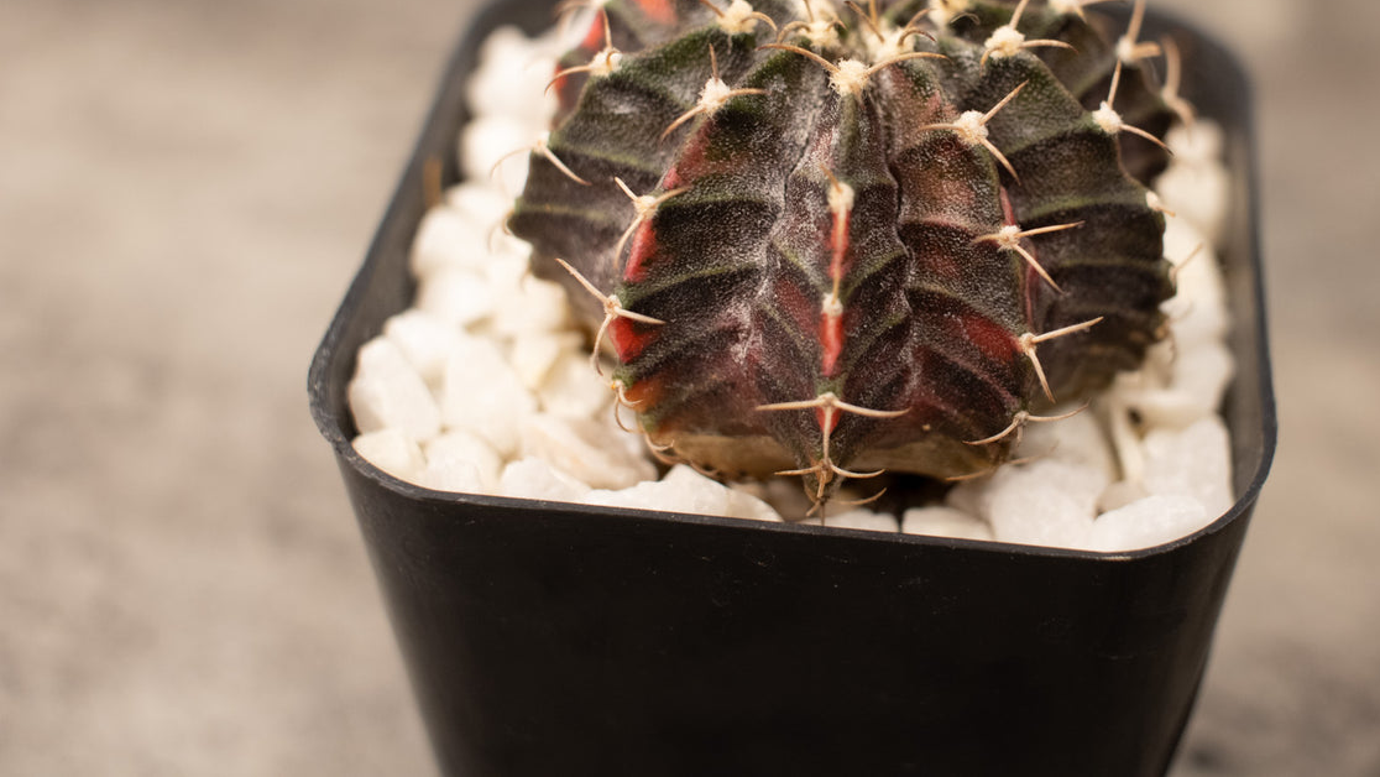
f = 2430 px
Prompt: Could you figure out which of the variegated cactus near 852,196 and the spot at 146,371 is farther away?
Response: The spot at 146,371 is further.

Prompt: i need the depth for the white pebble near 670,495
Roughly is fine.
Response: 7 inches from the camera.

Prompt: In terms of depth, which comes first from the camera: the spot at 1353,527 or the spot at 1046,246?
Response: the spot at 1046,246

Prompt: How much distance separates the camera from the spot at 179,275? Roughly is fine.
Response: 11 inches, roughly.

